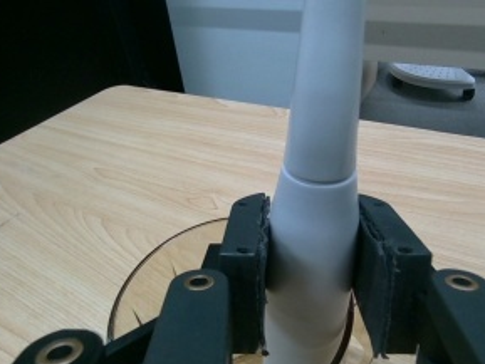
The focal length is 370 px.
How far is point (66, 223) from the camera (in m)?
0.31
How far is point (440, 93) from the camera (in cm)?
160.9
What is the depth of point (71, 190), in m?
0.35
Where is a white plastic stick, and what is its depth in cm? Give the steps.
Pixel: (314, 205)
Opposite edges: (274, 199), (357, 203)
Size in pixels = √((357 − 274)² + (203 − 199)²) = 83 px
Physical size ≈ 2.0 cm
Distance from the camera = focal length × physical size / size in pixels = 370 × 2.0 / 83 = 8.9 cm
